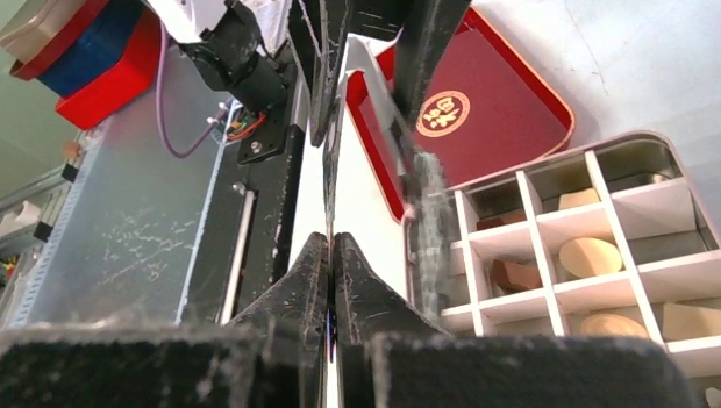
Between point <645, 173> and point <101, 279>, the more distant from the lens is point <101, 279>.
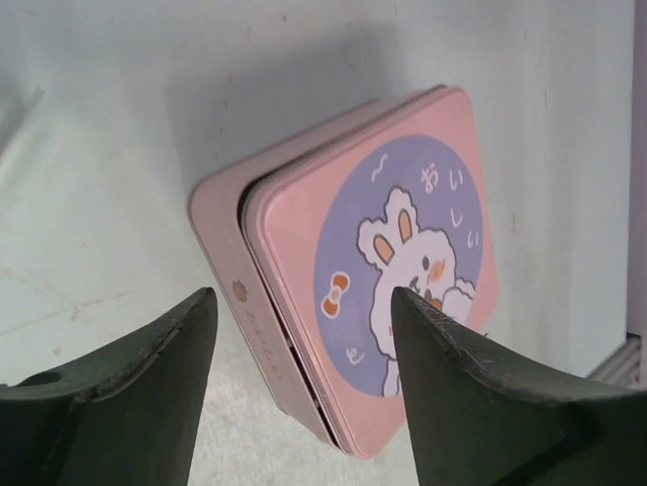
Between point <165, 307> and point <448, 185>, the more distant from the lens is point <448, 185>.
